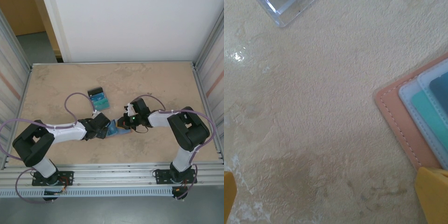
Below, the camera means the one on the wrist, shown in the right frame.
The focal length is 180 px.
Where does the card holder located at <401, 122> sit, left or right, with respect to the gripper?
Right
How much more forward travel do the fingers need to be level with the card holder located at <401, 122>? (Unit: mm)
17 mm
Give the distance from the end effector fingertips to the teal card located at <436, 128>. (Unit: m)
0.061 m
